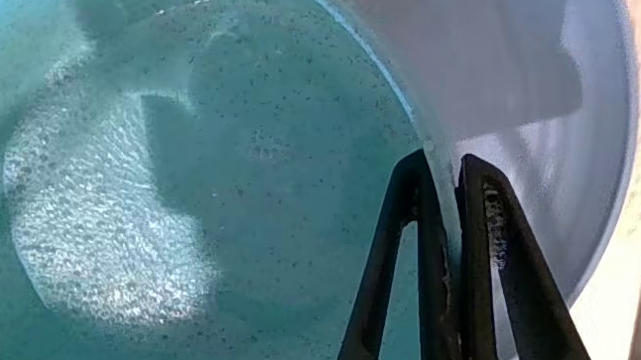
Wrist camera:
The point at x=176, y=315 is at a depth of 7 inches.
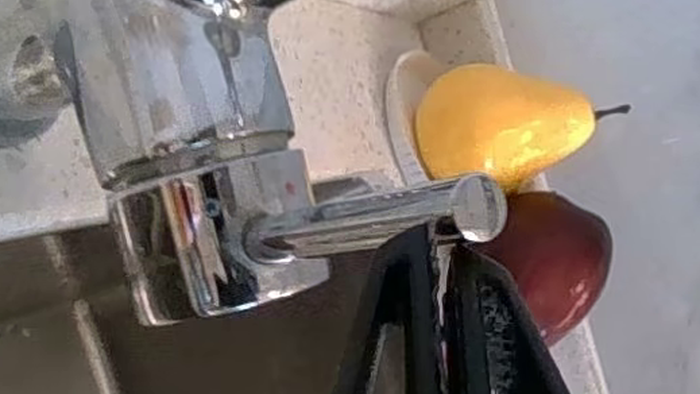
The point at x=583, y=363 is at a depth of 22 inches.
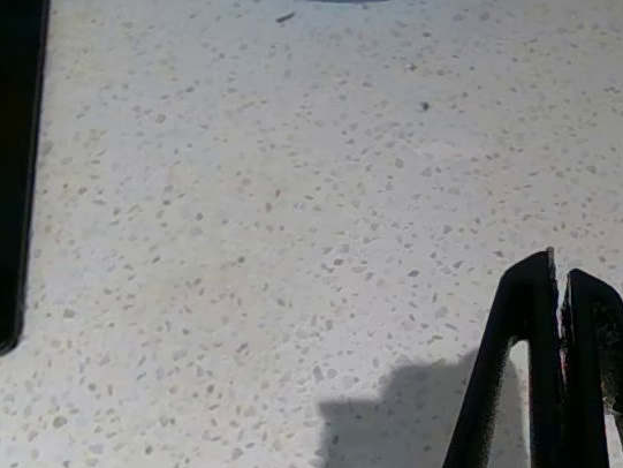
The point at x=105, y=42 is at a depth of 15 inches.
